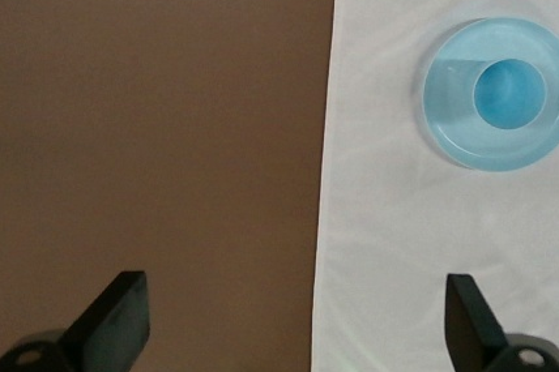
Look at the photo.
[request] If a curtain were drawn across the photo starting from the right edge, would the blue plate at (x=444, y=72) be hidden before the centre is?
[reply] yes
[request] If the blue plate at (x=444, y=72) and the cup at (x=507, y=90) were moved into a crowded drawer, which would need the smaller clear patch, the blue plate at (x=444, y=72) or the cup at (x=507, y=90)?
[reply] the cup
[request] If the camera can't move and both are equally far away, which of the cup at (x=507, y=90) or the blue plate at (x=444, y=72) would need a more telephoto setting to fill the picture?
[reply] the cup
[request] Does the cup at (x=507, y=90) lie within pixel columns 0 to width / 2?
[reply] no
